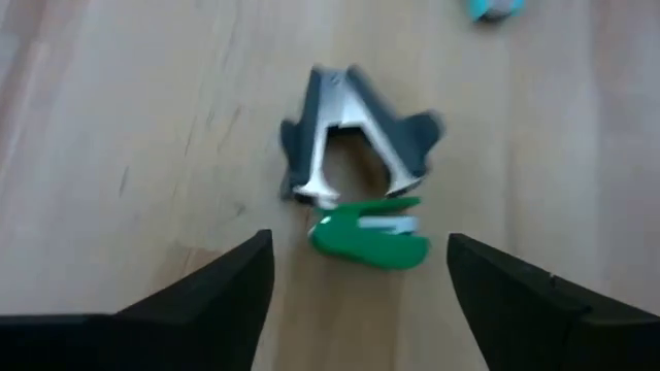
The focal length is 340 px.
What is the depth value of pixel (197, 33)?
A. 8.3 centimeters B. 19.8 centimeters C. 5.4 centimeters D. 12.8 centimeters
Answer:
D
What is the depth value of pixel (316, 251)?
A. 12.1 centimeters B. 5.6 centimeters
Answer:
A
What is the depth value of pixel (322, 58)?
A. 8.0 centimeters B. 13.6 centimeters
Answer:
B
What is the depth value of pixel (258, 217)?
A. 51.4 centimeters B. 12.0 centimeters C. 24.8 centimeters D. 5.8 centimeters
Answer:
B
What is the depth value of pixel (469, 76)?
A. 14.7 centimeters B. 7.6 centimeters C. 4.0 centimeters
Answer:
A
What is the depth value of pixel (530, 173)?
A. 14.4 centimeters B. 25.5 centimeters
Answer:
A
